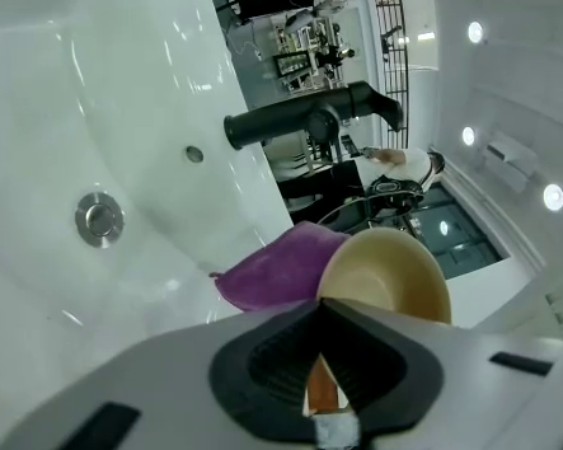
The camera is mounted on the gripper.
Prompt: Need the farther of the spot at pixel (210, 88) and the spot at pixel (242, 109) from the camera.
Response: The spot at pixel (242, 109)

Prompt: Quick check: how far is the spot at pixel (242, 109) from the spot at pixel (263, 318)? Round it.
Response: Approx. 28 centimeters

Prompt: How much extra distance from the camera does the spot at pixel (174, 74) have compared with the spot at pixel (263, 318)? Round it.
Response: Approx. 5 centimeters

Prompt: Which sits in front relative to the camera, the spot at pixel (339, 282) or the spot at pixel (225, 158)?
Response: The spot at pixel (339, 282)

